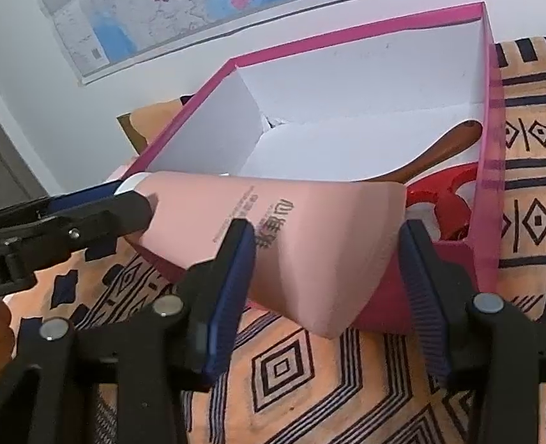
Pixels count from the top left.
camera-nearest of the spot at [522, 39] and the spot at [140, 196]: The spot at [140, 196].
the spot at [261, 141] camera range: 19 inches.
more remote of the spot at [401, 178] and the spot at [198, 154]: The spot at [198, 154].
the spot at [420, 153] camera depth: 13 inches.
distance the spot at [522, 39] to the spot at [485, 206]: 9 inches.
